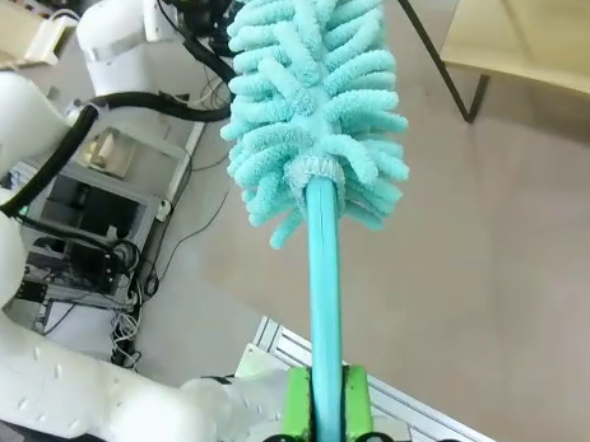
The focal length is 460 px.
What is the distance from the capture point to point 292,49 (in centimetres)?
15.1

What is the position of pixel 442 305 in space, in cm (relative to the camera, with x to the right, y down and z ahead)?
(20.0, 11.2, 59.4)

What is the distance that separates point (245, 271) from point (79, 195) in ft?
6.738

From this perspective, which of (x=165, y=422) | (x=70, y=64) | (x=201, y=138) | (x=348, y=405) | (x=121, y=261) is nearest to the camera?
(x=348, y=405)

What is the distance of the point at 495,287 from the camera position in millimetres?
561

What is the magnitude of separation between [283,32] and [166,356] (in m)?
2.065

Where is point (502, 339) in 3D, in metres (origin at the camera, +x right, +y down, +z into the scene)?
(0.268, 0.149, 0.538)

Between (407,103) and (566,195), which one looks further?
(407,103)

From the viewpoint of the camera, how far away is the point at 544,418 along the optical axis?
47.8cm

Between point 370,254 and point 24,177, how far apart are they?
1.705m

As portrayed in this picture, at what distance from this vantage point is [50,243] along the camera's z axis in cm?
219.6

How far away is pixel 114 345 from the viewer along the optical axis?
2.177 m

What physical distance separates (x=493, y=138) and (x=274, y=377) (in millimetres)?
550

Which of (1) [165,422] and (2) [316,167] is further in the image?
(1) [165,422]

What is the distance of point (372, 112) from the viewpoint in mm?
152

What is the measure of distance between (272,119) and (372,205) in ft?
0.154

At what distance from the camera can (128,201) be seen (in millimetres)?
2163

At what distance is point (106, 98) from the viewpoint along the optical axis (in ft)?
1.924

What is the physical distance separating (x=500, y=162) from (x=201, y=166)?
1.752 meters

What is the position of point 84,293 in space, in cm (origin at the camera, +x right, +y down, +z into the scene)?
(-99.6, 32.9, 200.5)

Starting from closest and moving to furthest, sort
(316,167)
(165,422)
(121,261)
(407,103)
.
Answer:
(316,167), (165,422), (407,103), (121,261)

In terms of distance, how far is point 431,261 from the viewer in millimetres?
619

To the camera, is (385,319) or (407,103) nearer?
(385,319)
